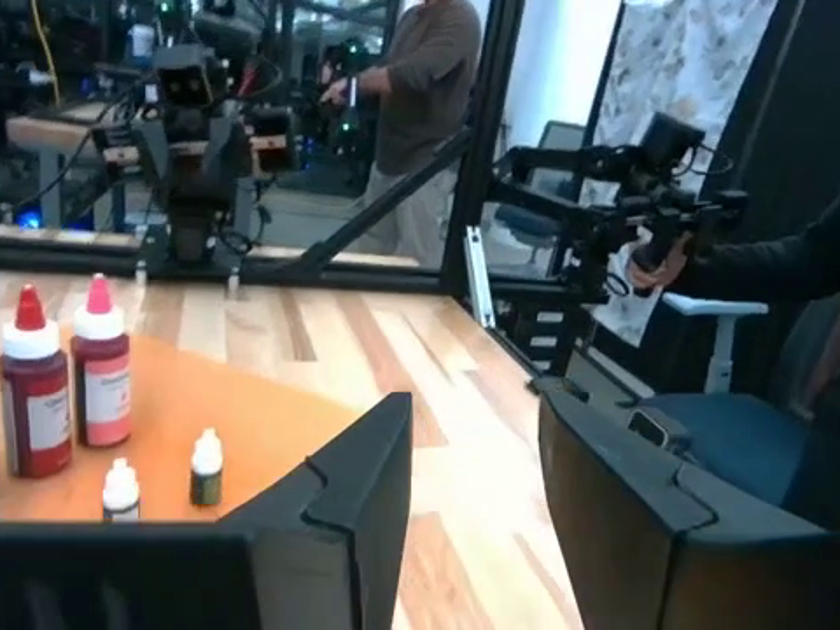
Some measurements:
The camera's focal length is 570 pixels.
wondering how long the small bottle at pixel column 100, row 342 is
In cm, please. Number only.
12.0
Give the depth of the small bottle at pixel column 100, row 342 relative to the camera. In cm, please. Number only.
36.9
